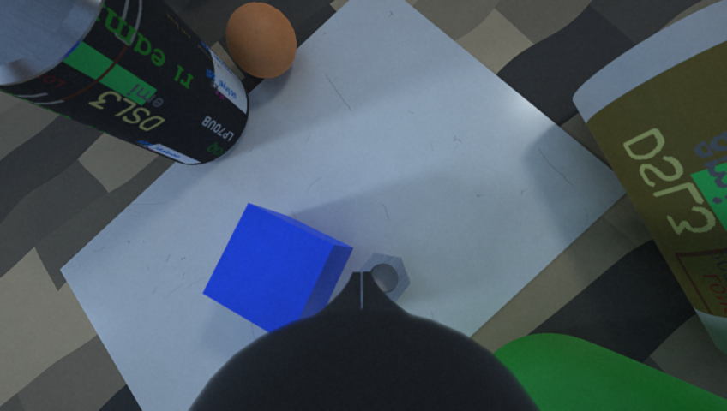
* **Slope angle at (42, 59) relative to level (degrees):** 45°
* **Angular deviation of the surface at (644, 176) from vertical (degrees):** 8°
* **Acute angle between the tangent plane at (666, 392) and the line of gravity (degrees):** 1°
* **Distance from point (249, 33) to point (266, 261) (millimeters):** 130 mm
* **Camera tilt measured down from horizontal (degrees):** 77°
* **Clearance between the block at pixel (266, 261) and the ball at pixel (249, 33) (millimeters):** 88 mm
